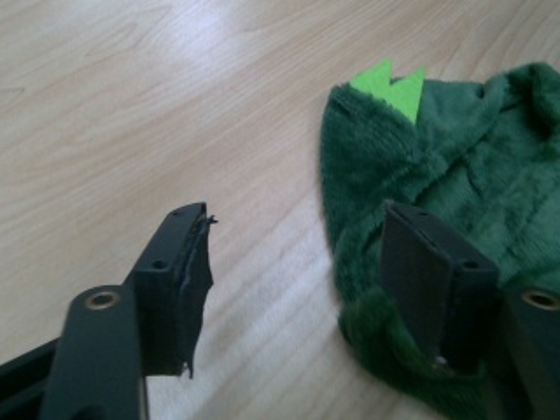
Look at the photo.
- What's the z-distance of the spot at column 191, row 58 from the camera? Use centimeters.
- The depth is 20.8 centimeters.
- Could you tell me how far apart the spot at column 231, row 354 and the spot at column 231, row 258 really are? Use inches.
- 1.5 inches or so.
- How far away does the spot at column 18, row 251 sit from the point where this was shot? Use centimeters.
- 15.1 centimeters from the camera.
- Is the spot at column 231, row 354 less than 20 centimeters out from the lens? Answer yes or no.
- Yes.
